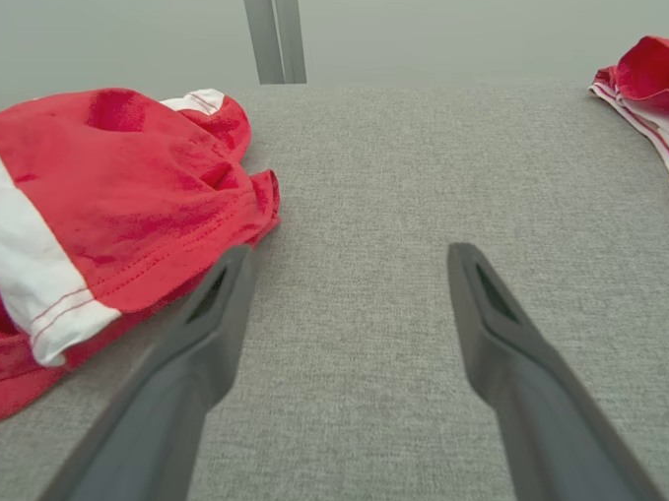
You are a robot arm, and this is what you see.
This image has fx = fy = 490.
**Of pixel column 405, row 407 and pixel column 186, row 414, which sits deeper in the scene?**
That's pixel column 405, row 407.

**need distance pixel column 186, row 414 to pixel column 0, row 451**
That's roughly 15.2 cm.

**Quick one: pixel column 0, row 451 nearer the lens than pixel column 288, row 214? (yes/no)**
Yes.

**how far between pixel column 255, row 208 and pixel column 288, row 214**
Roughly 4.6 cm.

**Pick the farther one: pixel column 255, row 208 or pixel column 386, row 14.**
Pixel column 386, row 14 is more distant.

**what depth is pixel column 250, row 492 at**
It's roughly 16.2 cm from the lens.

